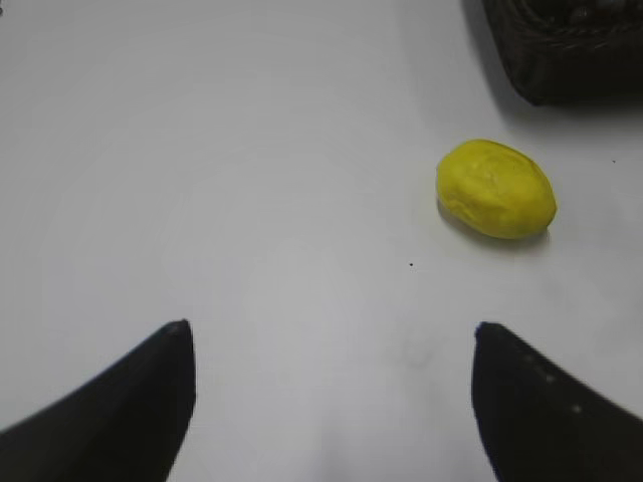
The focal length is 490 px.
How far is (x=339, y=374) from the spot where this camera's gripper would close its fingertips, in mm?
215

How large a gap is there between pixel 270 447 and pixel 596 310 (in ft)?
0.76

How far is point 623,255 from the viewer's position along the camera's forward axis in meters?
0.35

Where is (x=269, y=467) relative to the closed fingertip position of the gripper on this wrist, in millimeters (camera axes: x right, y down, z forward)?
(-35, 113, 181)

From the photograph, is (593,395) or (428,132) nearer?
(593,395)

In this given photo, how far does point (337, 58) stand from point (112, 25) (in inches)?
8.89

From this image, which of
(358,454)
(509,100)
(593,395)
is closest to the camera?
(593,395)

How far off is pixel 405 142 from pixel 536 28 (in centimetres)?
12.2

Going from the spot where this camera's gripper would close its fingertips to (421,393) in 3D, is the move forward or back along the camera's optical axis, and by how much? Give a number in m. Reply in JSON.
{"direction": "forward", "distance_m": 0.198}

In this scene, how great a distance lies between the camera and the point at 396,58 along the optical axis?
456 millimetres

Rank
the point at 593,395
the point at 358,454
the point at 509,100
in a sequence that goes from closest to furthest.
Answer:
1. the point at 593,395
2. the point at 358,454
3. the point at 509,100

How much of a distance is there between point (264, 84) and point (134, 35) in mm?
146

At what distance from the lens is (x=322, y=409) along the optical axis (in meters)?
0.32

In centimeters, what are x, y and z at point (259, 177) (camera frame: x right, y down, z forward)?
(-5.3, -4.1, 40.0)

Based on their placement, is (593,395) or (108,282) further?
(108,282)

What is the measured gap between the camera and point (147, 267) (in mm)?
369

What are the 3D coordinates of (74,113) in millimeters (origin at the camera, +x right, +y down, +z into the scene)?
(-221, -100, 440)

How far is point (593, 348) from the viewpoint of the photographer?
32.2cm

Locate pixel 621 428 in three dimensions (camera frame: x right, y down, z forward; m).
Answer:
(0.044, 0.030, 0.074)

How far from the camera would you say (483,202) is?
32.6cm

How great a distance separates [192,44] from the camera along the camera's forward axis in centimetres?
47.2

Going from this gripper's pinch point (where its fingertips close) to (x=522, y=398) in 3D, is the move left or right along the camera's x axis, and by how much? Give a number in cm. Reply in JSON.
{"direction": "right", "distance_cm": 3.5}

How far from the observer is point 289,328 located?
341mm

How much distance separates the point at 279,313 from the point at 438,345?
0.11 metres

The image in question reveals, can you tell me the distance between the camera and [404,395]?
0.32m

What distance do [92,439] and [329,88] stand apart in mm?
401

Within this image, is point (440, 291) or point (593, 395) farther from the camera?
point (440, 291)
